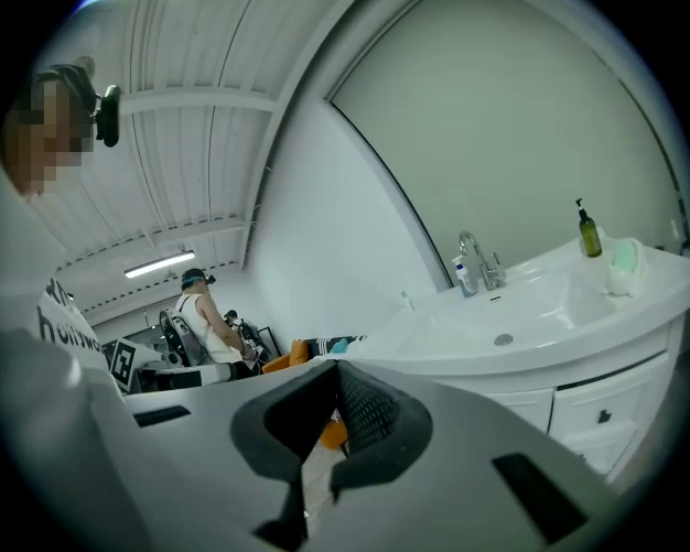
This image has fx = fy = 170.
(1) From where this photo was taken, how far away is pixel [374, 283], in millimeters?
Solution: 1055
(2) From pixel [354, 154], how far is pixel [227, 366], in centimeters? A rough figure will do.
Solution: 114
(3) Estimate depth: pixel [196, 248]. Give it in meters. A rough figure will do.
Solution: 2.32
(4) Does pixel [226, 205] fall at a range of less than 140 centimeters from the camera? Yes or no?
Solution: no
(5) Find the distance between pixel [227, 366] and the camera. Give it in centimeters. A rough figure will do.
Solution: 17
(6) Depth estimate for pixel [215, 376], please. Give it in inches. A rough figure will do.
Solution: 6
